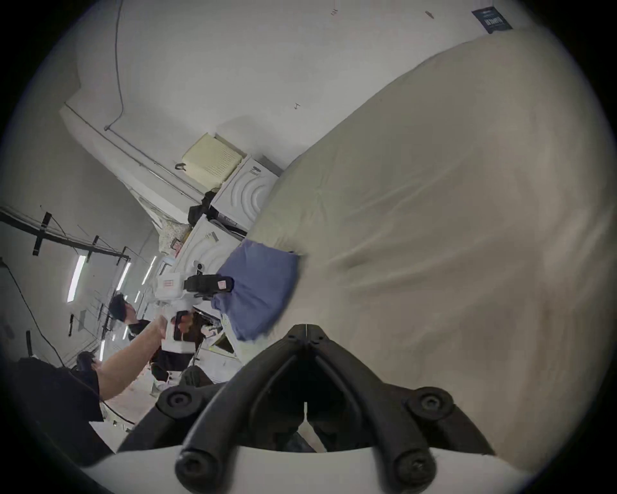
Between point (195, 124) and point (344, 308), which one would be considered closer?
point (344, 308)

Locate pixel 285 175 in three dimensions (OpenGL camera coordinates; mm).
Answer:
(-157, 486, -1167)

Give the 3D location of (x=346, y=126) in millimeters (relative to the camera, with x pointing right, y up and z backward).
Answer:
(162, 519, -662)

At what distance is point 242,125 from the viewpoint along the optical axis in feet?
3.99

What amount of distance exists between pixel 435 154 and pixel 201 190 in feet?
7.52

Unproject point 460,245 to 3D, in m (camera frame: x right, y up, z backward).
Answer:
(0.119, 0.001, -0.110)

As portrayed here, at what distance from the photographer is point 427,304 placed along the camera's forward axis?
114 mm

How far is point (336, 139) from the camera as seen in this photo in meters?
0.63

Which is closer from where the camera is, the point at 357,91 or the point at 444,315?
the point at 444,315

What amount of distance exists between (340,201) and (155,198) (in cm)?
249.6

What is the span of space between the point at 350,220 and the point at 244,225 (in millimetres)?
1147

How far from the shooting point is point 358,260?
200 mm

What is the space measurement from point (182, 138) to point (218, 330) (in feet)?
6.83

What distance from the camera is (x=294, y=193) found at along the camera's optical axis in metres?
0.63

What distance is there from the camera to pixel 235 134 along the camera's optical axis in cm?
133.0

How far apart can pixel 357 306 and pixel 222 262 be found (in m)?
1.17

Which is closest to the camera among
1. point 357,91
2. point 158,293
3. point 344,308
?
point 344,308

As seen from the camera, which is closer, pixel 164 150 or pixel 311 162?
pixel 311 162

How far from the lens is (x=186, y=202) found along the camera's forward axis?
177.7cm

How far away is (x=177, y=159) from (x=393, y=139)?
7.974 ft

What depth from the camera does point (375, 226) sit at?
204 millimetres

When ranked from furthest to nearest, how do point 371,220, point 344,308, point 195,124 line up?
point 195,124 → point 371,220 → point 344,308

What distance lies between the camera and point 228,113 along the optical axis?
1131 millimetres
